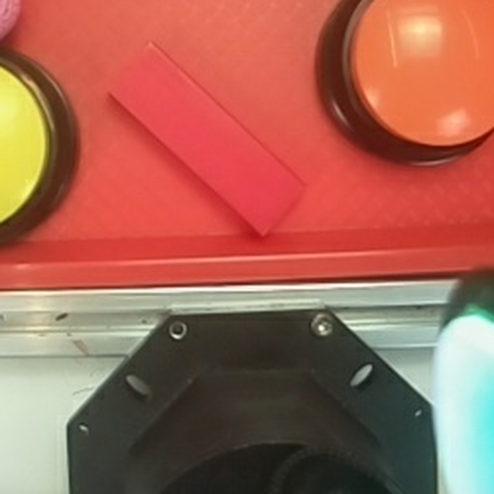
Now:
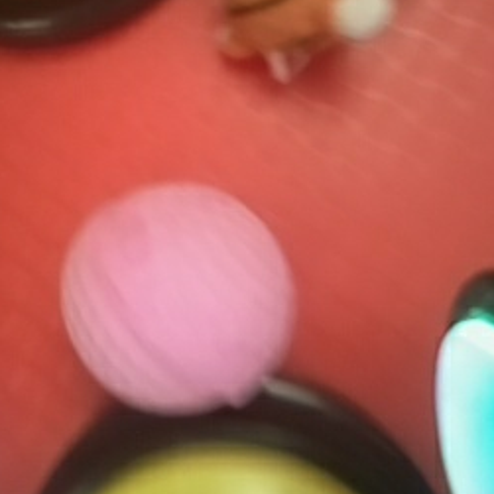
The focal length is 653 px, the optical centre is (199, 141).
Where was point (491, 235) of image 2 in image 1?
[130, 9]
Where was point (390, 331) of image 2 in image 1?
[75, 45]
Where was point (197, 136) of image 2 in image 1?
out of view
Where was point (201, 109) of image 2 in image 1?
out of view
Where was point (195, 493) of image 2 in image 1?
out of view
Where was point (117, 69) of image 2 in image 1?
out of view
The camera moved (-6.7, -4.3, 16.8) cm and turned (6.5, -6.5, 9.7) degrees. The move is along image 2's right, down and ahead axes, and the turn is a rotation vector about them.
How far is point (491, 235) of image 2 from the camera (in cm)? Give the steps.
Same point in image 1: (130, 9)
Lens distortion: small
With the camera's turn undone = (130, 9) rotated by (-6.5, 6.5, -9.7) degrees = (190, 92)
Disparity in x = 190 - 491 = -301 px
Pixels from centre = 190 - 199 = -9 px
Depth = (focal length × move right - pixels from centre × move ahead) / disparity = (653 × (-6.7) - (-9) × 16.8) / (-301) = (-4375.1 - (-151.2)) / (-301) = -4223.9 / (-301) = 14.0 cm
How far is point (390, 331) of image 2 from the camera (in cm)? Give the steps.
Same point in image 1: (75, 45)
Lens distortion: small
With the camera's turn undone = (75, 45) rotated by (-6.5, 6.5, -9.7) degrees = (143, 136)
Disparity in x = 143 - 390 = -247 px
Pixels from centre = 143 - 199 = -56 px
Depth = (focal length × move right - pixels from centre × move ahead) / disparity = (653 × (-6.7) - (-56) × 16.8) / (-247) = (-4375.1 - (-940.8)) / (-247) = -3434.3 / (-247) = 13.9 cm
